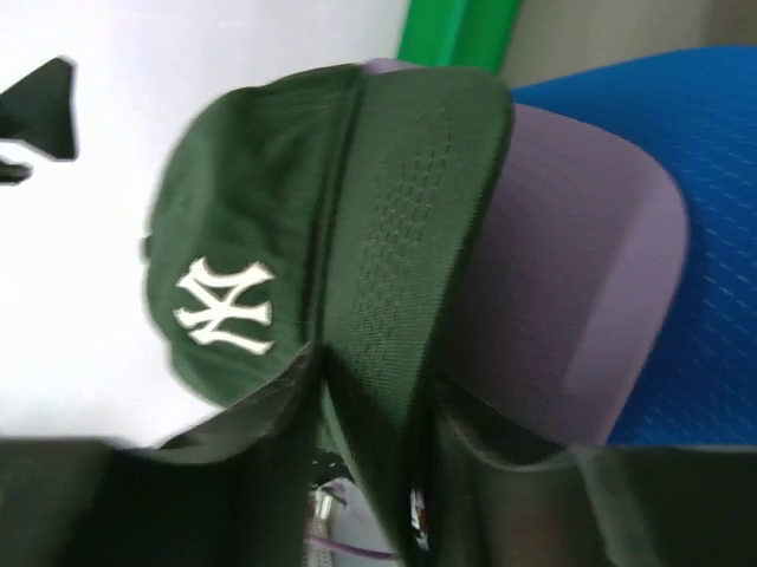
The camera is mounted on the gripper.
How far left/right must the TCP travel to sit in line with the dark green cap near column 288, row 235? Report lengths in cm.
left 2.6 centimeters
If I'm looking through this camera, how far away is the dark green cap near column 288, row 235? Report lengths in cm.
15.3 centimeters
